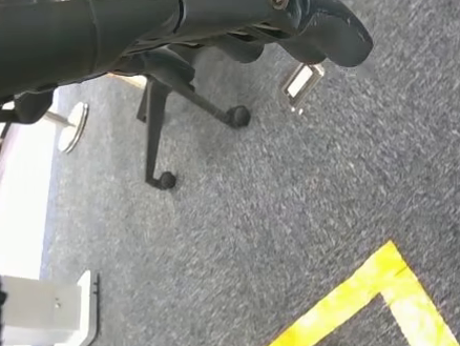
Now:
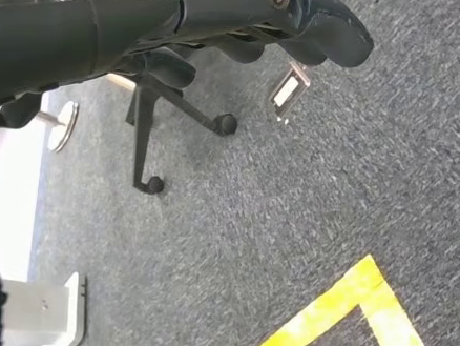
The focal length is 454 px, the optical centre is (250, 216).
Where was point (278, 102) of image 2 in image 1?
[292, 92]
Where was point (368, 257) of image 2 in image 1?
[389, 243]
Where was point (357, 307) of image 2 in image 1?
[378, 295]
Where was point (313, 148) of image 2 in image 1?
[329, 137]
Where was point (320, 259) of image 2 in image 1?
[339, 247]
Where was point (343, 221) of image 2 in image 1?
[362, 208]
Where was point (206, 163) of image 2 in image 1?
[218, 156]
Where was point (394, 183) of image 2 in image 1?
[414, 168]
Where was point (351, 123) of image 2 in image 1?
[368, 110]
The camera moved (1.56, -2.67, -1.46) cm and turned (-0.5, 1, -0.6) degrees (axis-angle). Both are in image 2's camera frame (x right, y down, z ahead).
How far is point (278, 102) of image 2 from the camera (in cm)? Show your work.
Same point in image 1: (292, 92)
Lens distortion: small
Corrected for the turn = (292, 92) rotated by (0.5, -1, 0.6) degrees = (285, 88)
Shift in y = 88 - 102 = -14 px
Pixels from centre = 88 - 216 = -128 px
Depth = (focal length · move down - pixels from centre · move ahead) / shift = (454 · (-2.67) - (-128) · (-1.46)) / (-14) = (-1212.18 - 186.88) / (-14) = -1399.06 / (-14) = 99.9 cm
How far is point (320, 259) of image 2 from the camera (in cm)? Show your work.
Same point in image 1: (339, 247)
Lens distortion: small
Corrected for the turn = (339, 247) rotated by (0.5, -1, 0.6) degrees = (330, 244)
Shift in y = 244 - 259 = -15 px
Pixels from centre = 244 - 216 = 28 px
Depth = (focal length · move down - pixels from centre · move ahead) / shift = (454 · (-2.67) - 28 · (-1.46)) / (-15) = (-1212.18 - (-40.88)) / (-15) = -1171.3 / (-15) = 78.1 cm
